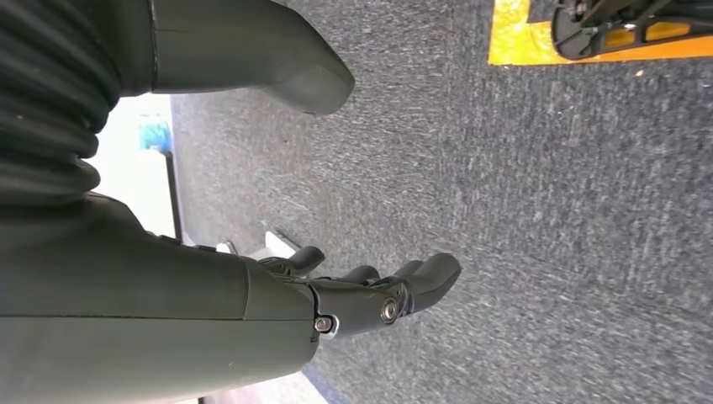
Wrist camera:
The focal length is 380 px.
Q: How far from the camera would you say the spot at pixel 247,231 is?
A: About 112.6 cm.
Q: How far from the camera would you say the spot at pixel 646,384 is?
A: About 40.3 cm.
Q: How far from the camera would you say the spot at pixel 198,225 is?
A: About 147.4 cm.
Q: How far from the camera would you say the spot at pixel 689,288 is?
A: About 36.1 cm.
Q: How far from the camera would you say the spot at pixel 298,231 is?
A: About 89.8 cm.
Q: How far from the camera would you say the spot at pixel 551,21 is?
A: About 41.6 cm.
